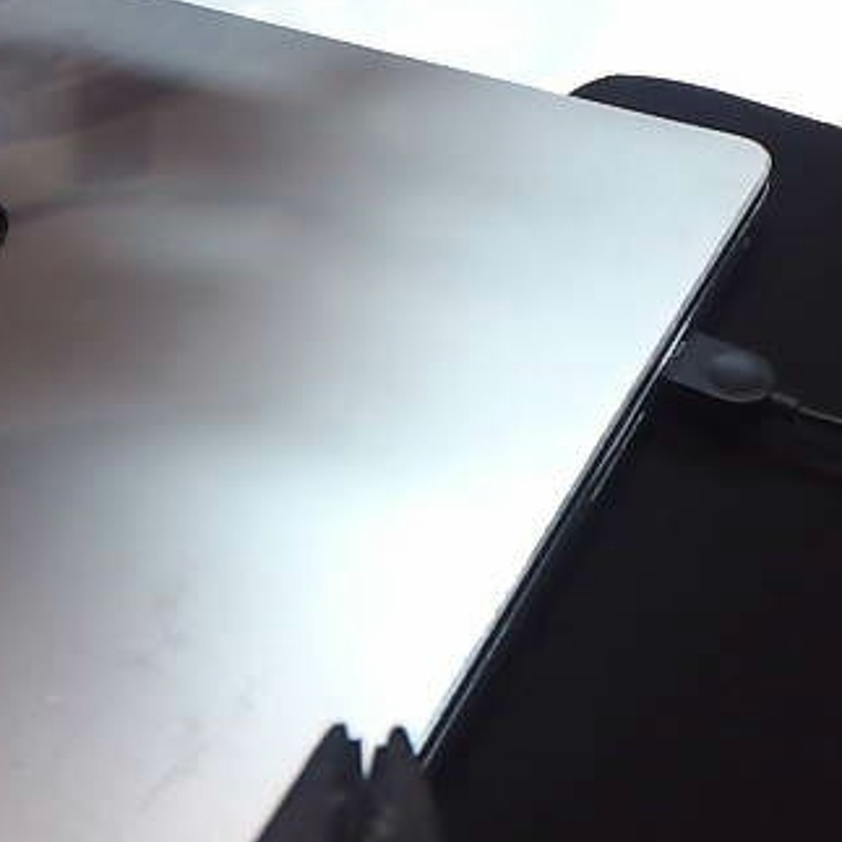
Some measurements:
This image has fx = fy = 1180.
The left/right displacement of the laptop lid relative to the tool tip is 6 centimetres to the left.
